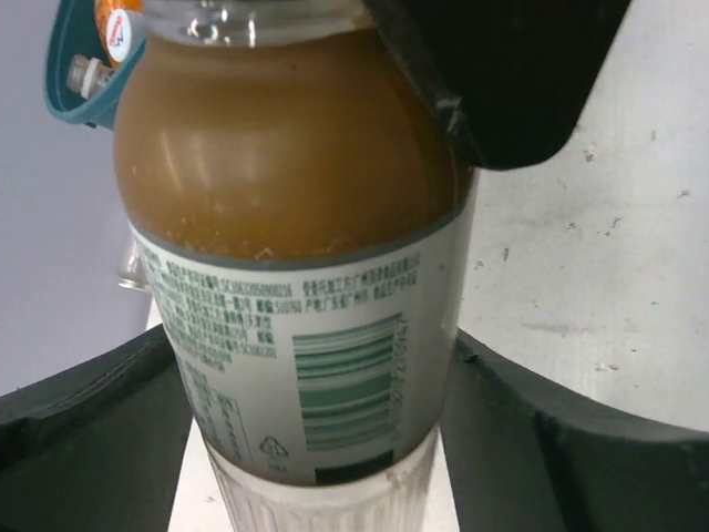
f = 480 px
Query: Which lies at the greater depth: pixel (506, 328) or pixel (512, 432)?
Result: pixel (506, 328)
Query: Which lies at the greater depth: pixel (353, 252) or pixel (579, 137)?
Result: pixel (579, 137)
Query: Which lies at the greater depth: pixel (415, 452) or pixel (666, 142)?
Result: pixel (666, 142)
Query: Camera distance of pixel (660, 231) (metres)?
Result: 0.340
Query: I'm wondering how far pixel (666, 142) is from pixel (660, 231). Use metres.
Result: 0.065
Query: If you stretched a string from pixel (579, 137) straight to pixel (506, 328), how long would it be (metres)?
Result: 0.161
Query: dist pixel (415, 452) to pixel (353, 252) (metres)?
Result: 0.048
